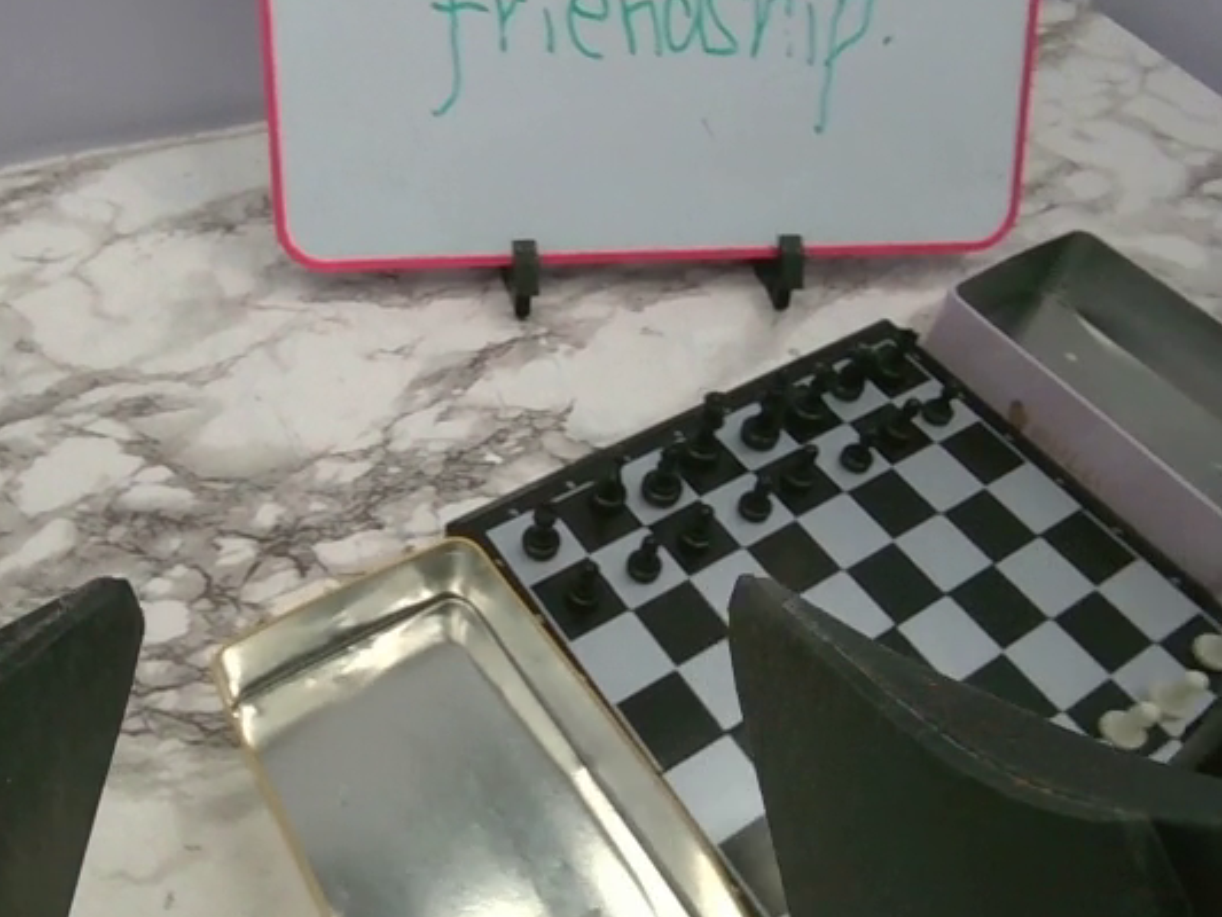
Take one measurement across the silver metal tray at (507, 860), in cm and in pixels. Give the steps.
True span ≈ 12.6 cm
Opposite edges: (319, 900), (629, 741)
Apparent span = sqrt((629 - 319)^2 + (900 - 741)^2) = 348 px
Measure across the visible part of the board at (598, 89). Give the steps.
True span ≈ 41.3 cm
Opposite edges: (269, 89), (1025, 89)
Apparent span = 1025 - 269 = 756 px
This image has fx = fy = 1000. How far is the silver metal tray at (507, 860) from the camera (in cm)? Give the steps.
Distance = focal length * true span / apparent span = 1000 * 12.6 / 348 = 36.2 cm
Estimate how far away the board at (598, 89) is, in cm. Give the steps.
Distance = focal length * true span / apparent span = 1000 * 41.3 / 756 = 54.6 cm
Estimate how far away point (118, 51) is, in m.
0.60
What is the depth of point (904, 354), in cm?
50.2
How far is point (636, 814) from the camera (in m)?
0.37
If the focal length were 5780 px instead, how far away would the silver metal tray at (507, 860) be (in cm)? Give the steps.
Distance = focal length * true span / apparent span = 5780 * 12.6 / 348 = 209.3 cm
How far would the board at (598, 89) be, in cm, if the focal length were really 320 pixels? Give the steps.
Distance = focal length * true span / apparent span = 320 * 41.3 / 756 = 17.5 cm
